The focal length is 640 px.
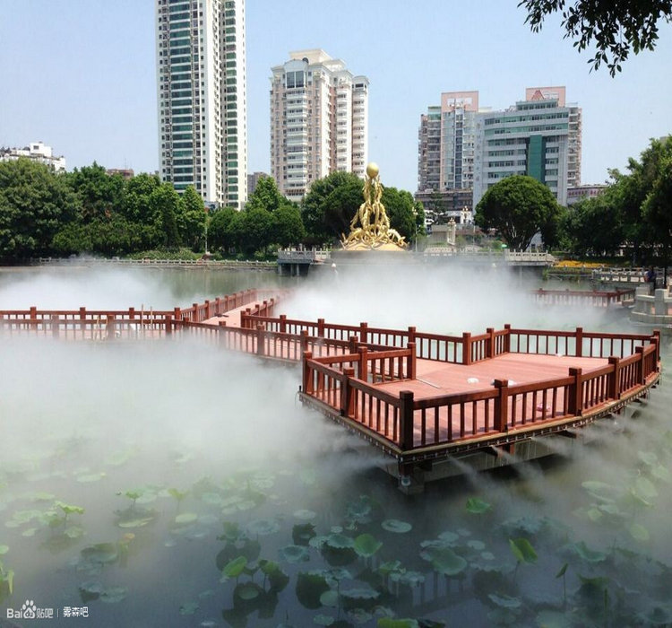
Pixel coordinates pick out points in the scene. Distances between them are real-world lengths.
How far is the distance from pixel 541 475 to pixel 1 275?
58345 mm

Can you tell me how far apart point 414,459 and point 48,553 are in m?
3.76

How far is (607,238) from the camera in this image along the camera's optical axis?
59156mm

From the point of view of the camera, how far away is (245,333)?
13.1m

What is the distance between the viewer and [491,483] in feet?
25.7

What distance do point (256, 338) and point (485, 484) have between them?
7012 millimetres

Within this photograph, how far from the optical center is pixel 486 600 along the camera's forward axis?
219 inches

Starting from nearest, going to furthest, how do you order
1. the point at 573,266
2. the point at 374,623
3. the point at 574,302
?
1. the point at 374,623
2. the point at 574,302
3. the point at 573,266

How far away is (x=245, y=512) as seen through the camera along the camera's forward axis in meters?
7.05

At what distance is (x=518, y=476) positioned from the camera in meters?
8.04

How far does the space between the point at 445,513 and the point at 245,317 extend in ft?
27.4

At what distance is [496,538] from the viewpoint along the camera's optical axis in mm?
6590

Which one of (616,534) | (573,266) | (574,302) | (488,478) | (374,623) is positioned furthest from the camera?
(573,266)

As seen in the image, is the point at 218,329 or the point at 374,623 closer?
the point at 374,623

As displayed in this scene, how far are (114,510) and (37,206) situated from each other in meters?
65.6

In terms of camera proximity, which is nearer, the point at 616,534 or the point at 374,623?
the point at 374,623

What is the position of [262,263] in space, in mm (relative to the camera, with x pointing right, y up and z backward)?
(-8238, 5642, -71000)

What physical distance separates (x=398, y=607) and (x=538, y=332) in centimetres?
782

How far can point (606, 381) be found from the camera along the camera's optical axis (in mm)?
9047

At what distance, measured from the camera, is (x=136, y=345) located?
14578 mm

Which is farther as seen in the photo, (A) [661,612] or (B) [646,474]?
(B) [646,474]

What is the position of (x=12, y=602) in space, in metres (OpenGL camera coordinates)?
(-2.76, -2.46, -5.45)

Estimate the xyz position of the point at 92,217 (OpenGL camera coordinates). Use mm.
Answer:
(-28422, 11254, -74438)
